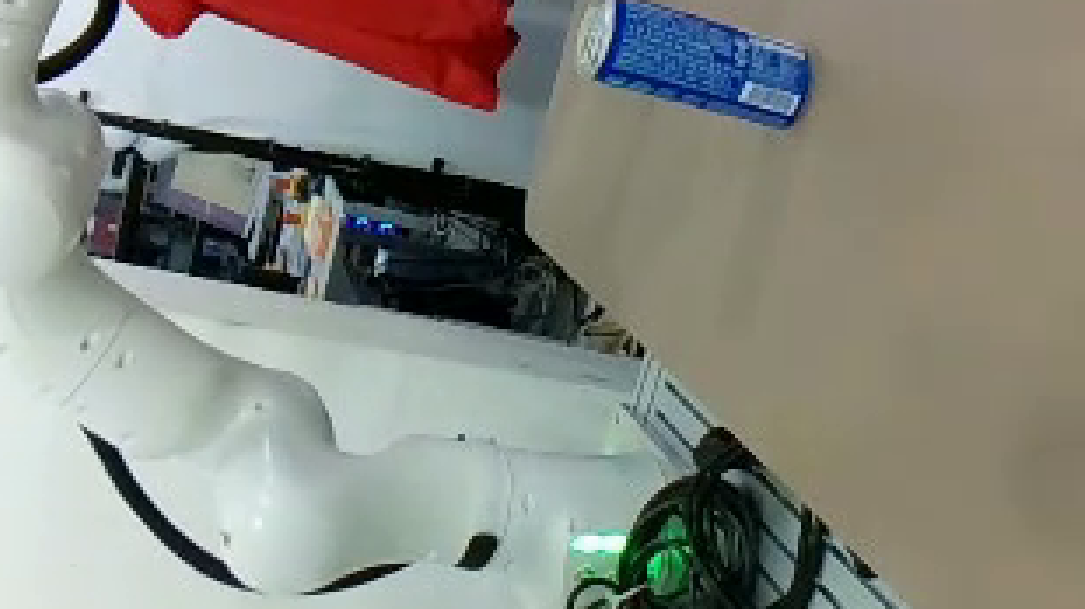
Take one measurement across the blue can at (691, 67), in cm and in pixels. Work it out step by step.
Real size ≈ 5.1 cm
Endpoints: (682, 103), (704, 19)
Size in the image = √((704 − 682)² + (103 − 19)²) = 87 px
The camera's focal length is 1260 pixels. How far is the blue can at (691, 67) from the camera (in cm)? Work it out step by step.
Depth = focal length × real size / size in the image = 1260 × 5.1 / 87 = 73.9 cm
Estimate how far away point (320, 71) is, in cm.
278.4
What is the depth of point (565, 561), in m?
1.076
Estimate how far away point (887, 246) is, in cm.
63.5
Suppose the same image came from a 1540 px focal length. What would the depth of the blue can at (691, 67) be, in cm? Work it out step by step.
Depth = focal length × real size / size in the image = 1540 × 5.1 / 87 = 90.3 cm
